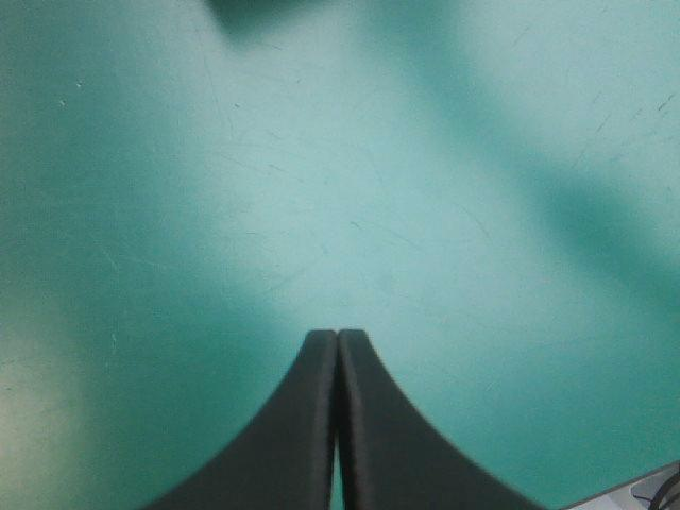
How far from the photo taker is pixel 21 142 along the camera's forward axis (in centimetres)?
29.7

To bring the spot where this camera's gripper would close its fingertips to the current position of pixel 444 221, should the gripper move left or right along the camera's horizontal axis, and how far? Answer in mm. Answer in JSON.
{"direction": "right", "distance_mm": 66}

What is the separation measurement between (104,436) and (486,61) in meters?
0.32

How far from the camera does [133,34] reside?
1.027ft

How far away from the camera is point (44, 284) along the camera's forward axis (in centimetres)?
28.9

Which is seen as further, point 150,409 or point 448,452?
point 150,409

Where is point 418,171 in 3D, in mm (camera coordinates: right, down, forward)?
(51, -36, 328)

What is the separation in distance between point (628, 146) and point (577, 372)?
153 mm

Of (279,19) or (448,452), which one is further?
(279,19)

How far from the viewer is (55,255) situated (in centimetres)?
29.2

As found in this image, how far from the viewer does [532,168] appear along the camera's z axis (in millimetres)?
340

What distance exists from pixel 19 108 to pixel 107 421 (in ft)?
0.59

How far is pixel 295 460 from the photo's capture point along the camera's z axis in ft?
0.23

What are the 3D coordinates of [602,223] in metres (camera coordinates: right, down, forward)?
(0.173, -0.003, 0.343)

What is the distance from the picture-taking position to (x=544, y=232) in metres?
0.34

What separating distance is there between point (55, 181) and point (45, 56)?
73 millimetres

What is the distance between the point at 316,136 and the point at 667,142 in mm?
238

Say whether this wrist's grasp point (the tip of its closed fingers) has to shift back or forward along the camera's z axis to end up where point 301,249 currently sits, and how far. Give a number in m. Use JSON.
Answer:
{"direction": "forward", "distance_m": 0.192}

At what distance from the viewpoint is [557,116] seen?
347 millimetres

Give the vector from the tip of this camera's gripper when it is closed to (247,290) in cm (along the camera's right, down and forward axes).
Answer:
(-5.3, 0.4, 18.4)

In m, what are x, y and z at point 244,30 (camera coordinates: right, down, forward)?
(-0.055, -0.121, 0.322)

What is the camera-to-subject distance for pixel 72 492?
0.28m

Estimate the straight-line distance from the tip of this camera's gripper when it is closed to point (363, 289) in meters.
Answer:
0.20

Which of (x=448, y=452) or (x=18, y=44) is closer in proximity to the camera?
(x=448, y=452)

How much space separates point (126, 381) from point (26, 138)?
14.7 centimetres
